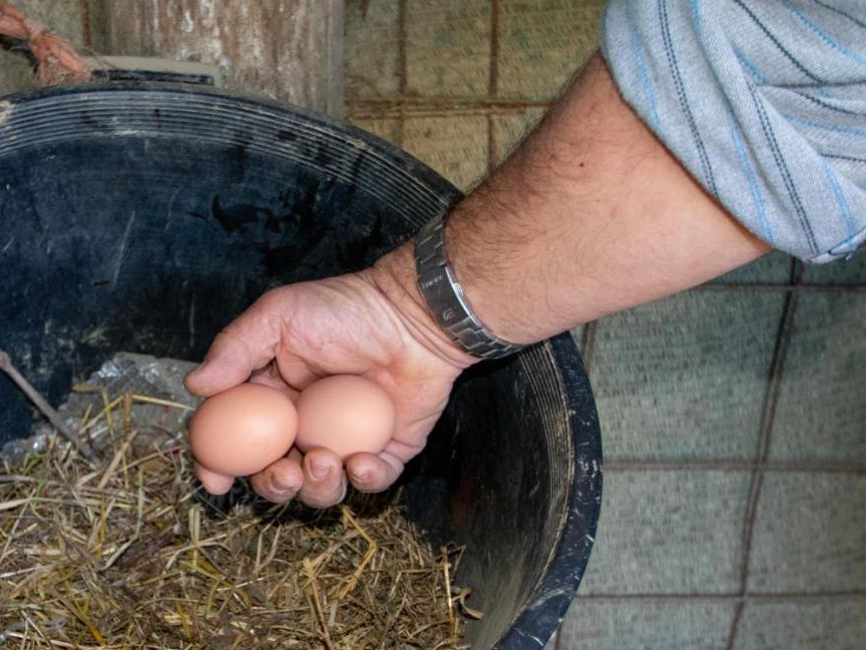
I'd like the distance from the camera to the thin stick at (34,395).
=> 101.6 cm
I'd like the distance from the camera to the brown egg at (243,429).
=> 87.2 cm
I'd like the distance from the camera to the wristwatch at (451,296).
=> 82.4 cm
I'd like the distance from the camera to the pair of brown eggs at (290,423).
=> 88.0 cm
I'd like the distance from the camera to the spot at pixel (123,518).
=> 98.7 cm
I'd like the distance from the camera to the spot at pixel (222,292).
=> 100.2 cm
